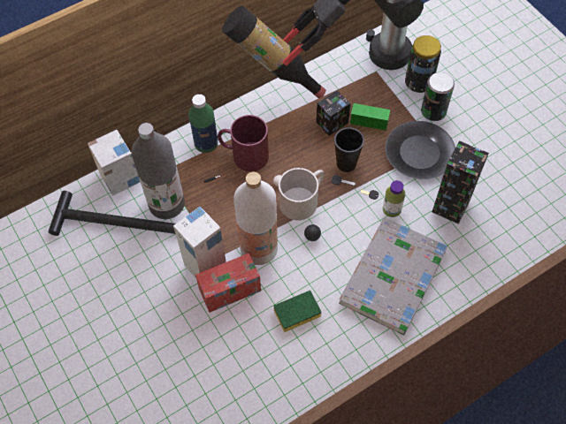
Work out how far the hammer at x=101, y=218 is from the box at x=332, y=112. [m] The straight-line distance between the hammer at x=101, y=218 and the box at x=332, y=112 is 0.61 m.
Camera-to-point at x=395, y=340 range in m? The picture puts the point at x=395, y=340 at a depth of 1.72 m.
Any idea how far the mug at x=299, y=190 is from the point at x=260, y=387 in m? In the real scene, the mug at x=299, y=190 and the point at x=260, y=387 are separated by 0.49 m, point to point.
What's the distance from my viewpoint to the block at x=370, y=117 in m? The estimated depth of the block at x=370, y=117 from the camera is 1.96 m.
